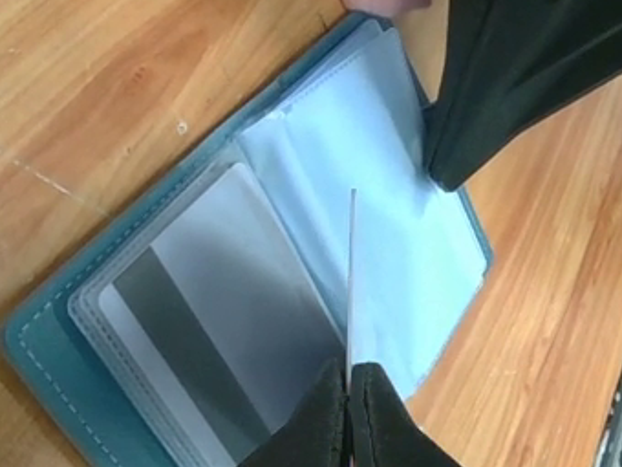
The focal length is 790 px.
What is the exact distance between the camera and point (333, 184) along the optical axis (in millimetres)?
212

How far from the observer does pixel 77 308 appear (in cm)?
15.3

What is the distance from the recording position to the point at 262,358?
18.9 centimetres

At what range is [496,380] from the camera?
0.292 m

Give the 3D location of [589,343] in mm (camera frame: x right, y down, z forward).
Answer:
(130, 51, 358)

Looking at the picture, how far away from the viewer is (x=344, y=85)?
8.58 inches

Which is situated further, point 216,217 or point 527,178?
point 527,178

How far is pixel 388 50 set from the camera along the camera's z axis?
0.762ft

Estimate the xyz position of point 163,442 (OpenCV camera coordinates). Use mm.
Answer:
(-31, 44, 166)

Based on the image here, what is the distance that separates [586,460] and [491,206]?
136mm

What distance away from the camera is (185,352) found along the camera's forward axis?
171mm

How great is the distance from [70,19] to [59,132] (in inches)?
0.97

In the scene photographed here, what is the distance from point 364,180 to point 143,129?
6.6 centimetres

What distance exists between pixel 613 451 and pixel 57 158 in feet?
1.020

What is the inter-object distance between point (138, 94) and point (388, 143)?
78 mm

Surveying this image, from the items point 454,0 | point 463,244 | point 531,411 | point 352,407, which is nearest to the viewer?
point 352,407

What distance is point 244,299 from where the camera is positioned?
0.187m

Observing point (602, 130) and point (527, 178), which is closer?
point (527, 178)

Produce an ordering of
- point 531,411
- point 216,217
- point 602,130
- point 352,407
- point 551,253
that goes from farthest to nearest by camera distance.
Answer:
point 602,130, point 551,253, point 531,411, point 216,217, point 352,407

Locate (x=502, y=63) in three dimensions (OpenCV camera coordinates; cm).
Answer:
(5.1, -4.5, 20.9)

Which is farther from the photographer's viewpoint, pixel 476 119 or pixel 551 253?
pixel 551 253

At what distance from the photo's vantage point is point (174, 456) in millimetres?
168

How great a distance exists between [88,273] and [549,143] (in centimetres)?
24.0
